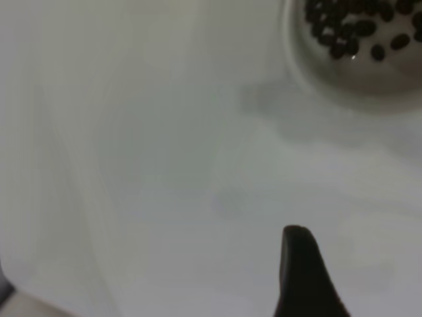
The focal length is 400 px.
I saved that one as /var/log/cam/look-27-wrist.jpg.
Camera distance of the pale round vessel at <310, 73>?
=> roughly 225 millimeters
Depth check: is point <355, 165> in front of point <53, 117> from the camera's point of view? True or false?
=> true
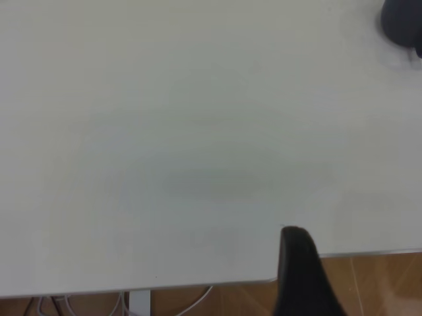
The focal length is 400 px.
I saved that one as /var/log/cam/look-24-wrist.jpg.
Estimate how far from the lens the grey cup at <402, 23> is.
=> roughly 506 millimeters
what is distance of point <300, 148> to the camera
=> roughly 473 millimeters
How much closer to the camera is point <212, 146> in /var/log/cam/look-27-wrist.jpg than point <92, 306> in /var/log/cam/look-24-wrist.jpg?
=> 784 millimeters
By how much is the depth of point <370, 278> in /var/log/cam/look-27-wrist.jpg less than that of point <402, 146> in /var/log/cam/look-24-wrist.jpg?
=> 202 millimeters
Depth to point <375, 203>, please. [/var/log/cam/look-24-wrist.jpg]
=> roughly 447 millimeters
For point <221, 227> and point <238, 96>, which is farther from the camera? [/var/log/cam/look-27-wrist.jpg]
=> point <221, 227>
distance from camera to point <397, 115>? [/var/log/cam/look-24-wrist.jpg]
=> roughly 495 millimeters
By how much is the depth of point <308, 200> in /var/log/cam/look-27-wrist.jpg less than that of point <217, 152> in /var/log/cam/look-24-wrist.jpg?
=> 206 millimeters
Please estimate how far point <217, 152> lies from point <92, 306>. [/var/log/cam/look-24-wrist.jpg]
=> roughly 767 millimeters
